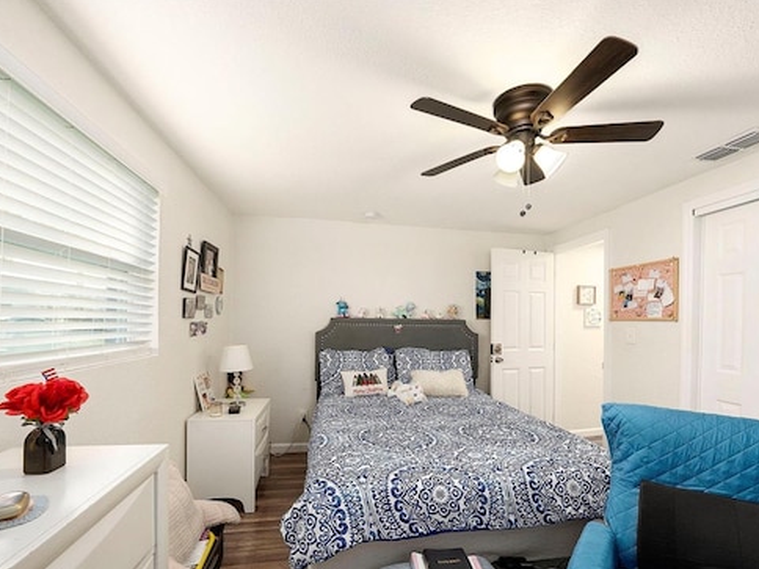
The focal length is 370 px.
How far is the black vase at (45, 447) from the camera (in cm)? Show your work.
Edge pixels: (44, 425), (44, 474)
Real size ≈ 12.8 cm
Size in the image = 474 − 425 = 49 px
Depth = focal length × real size ÷ size in the image = 370 × 12.8 ÷ 49 = 96.7 cm
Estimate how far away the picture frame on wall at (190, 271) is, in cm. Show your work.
Edge pixels: (191, 246), (188, 292)
Real size ≈ 31.7 cm
Size in the image = √((191 − 188)² + (292 − 246)²) = 46 px
Depth = focal length × real size ÷ size in the image = 370 × 31.7 ÷ 46 = 255.0 cm
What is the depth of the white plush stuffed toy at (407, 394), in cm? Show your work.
Edge pixels: (391, 384), (425, 400)
Real size ≈ 32.3 cm
Size in the image = √((425 − 391)² + (400 − 384)²) = 38 px
Depth = focal length × real size ÷ size in the image = 370 × 32.3 ÷ 38 = 314.5 cm
